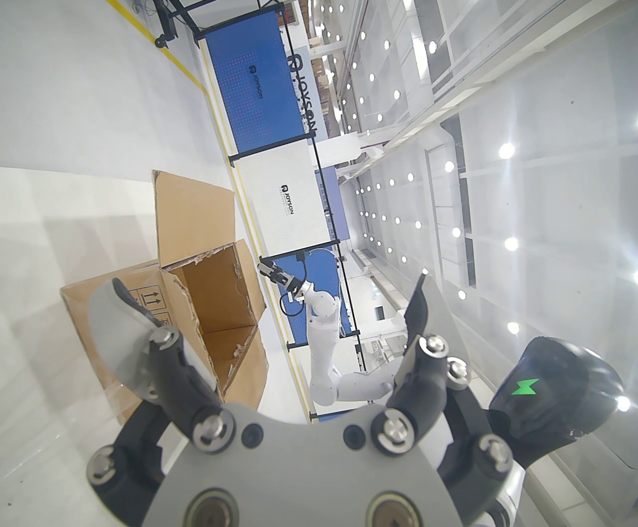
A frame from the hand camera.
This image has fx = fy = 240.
| the spot at pixel (541, 287) depth value | 366 cm. |
| depth reading for the box at (209, 280) | 61 cm. |
| range to the spot at pixel (101, 150) | 114 cm. |
| the box at (209, 280)–the spot at pixel (101, 150) distance | 113 cm. |
| the spot at pixel (492, 291) or the spot at pixel (79, 425) in front | The spot at pixel (79, 425). |
| proximity winner the spot at pixel (284, 169) vs the spot at pixel (74, 180) | The spot at pixel (74, 180). |
